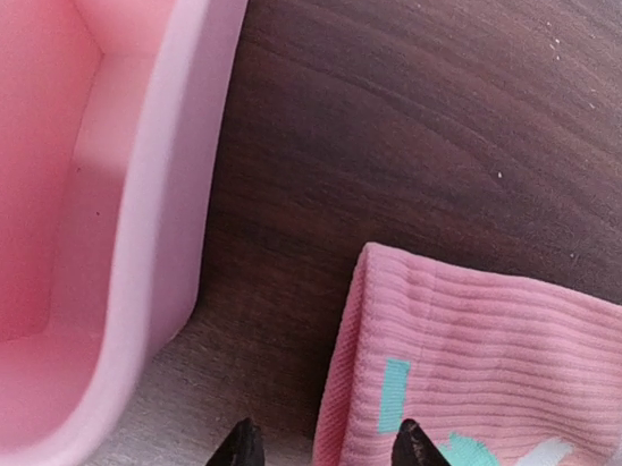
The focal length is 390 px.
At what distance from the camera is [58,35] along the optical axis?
3.62 inches

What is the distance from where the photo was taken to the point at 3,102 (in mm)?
76

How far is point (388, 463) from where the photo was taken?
0.327ft

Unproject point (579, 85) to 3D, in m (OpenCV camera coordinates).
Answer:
(0.143, -0.079, 0.161)

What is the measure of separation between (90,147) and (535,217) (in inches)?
6.98

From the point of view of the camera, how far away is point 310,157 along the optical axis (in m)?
0.136

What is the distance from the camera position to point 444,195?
139mm

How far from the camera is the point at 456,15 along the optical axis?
157 mm

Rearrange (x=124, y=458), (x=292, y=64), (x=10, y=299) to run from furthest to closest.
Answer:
(x=292, y=64), (x=124, y=458), (x=10, y=299)

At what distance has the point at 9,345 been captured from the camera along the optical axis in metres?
0.085

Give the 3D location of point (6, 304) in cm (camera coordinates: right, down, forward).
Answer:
(-8.9, 2.1, 8.7)

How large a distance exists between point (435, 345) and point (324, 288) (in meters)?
0.041

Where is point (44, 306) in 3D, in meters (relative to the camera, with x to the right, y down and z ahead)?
(-0.092, 0.025, 0.109)

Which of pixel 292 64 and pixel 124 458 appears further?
pixel 292 64

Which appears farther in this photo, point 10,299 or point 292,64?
point 292,64

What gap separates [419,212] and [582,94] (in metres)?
0.126

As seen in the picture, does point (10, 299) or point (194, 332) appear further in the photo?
point (194, 332)

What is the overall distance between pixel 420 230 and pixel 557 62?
130 mm

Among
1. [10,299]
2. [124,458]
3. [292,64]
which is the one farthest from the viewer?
[292,64]

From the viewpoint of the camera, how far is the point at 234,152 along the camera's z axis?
0.133 meters

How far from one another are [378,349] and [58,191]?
11.8 centimetres

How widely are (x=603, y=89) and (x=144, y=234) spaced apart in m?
0.236

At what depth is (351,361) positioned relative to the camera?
4.39 inches
